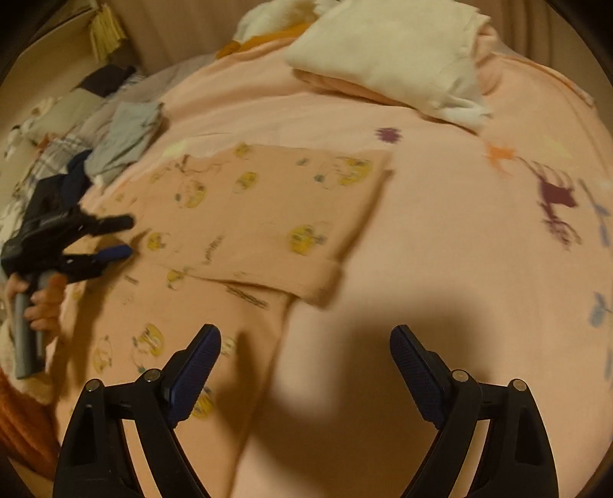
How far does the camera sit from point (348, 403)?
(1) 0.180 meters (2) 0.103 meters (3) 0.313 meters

2

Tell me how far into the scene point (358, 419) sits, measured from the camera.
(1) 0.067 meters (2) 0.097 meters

2

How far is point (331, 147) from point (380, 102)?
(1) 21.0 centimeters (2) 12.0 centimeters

2

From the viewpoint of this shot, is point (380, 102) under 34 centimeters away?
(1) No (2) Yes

2

